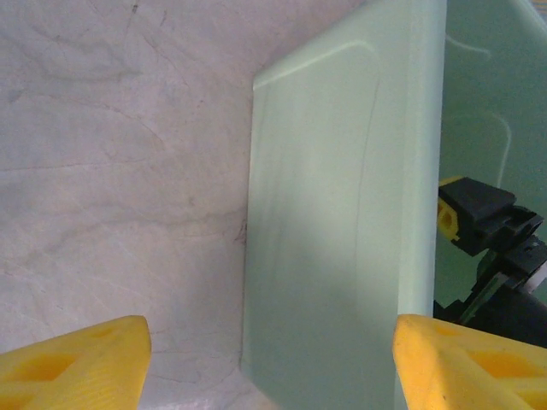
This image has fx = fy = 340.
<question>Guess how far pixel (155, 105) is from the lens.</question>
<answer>That's 26.8cm.</answer>
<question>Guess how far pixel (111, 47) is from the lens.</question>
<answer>That's 24.7cm.</answer>
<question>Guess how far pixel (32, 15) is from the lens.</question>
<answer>That's 21.8cm.</answer>
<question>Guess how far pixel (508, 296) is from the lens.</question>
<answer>That's 21.1cm.</answer>
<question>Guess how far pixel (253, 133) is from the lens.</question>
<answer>That's 30.9cm.</answer>
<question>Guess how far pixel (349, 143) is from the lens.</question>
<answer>That's 19.3cm.</answer>
